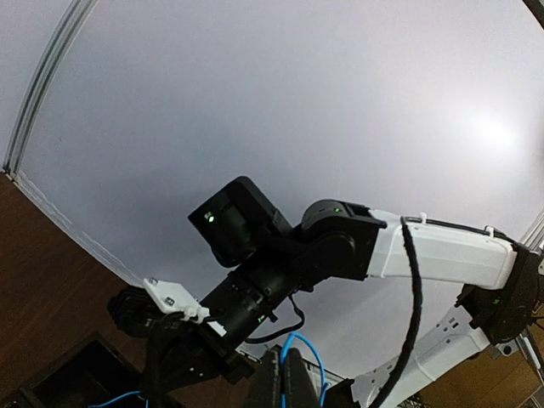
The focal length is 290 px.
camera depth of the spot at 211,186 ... 46.0 cm
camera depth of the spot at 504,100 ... 40.8 cm
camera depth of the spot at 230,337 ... 23.4 cm
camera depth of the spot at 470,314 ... 28.8 cm
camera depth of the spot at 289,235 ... 26.6 cm
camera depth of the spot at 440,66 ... 39.7 cm
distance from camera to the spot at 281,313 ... 53.7 cm
